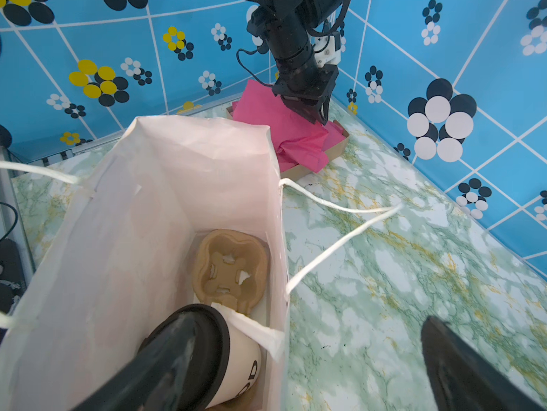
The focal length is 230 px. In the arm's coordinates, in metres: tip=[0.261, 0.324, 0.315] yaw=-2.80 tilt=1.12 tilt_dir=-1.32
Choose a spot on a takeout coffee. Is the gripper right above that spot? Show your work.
Takeout coffee: pixel (239, 356)
Spot straight below the gripper: (288, 344)
Offset right in the image ≈ -0.034 m
Offset up in the image ≈ 0.005 m (measured parallel to the ground, though from here the point appears below the landing spot)
Image right, in the arm's axes = (cos(yaw), sin(yaw)) = (cos(-2.80), sin(-2.80)) = (-0.942, -0.335)
Image up, in the arm's axes = (-sin(yaw), cos(yaw)) = (0.335, -0.942)
Move = offset right × image right + offset up × image up = -0.034 × (-0.942, -0.335) + 0.005 × (0.335, -0.942) = (0.034, 0.007) m
Goal = tip + move = (0.261, 0.324) + (0.034, 0.007) = (0.295, 0.331) m
Distance to move = √(0.034² + 0.007²) = 0.035 m
Lined up (within 0.02 m)? 0.035 ≥ 0.02, so no
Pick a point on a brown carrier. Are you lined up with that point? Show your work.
Brown carrier: pixel (230, 267)
Spot straight below the gripper: (288, 344)
Offset right in the image ≈ -0.070 m
Offset up in the image ≈ 0.125 m
Image right, in the arm's axes = (cos(yaw), sin(yaw)) = (cos(-2.80), sin(-2.80)) = (-0.942, -0.335)
Image up, in the arm's axes = (-sin(yaw), cos(yaw)) = (0.335, -0.942)
Move = offset right × image right + offset up × image up = -0.070 × (-0.942, -0.335) + 0.125 × (0.335, -0.942) = (0.108, -0.094) m
Goal = tip + move = (0.261, 0.324) + (0.108, -0.094) = (0.369, 0.230) m
Distance to move = √(0.108² + (-0.094)²) = 0.143 m
Lined up (within 0.02 m)? 0.143 ≥ 0.02, so no
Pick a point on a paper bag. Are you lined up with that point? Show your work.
Paper bag: pixel (170, 164)
Spot straight below the gripper: (288, 344)
Offset right in the image ≈ -0.121 m
Offset up in the image ≈ 0.150 m
Image right, in the arm's axes = (cos(yaw), sin(yaw)) = (cos(-2.80), sin(-2.80)) = (-0.942, -0.335)
Image up, in the arm's axes = (-sin(yaw), cos(yaw)) = (0.335, -0.942)
Move = offset right × image right + offset up × image up = -0.121 × (-0.942, -0.335) + 0.150 × (0.335, -0.942) = (0.164, -0.101) m
Goal = tip + move = (0.261, 0.324) + (0.164, -0.101) = (0.425, 0.223) m
Distance to move = √(0.164² + (-0.101)²) = 0.193 m
Lined up (within 0.02 m)? 0.193 ≥ 0.02, so no
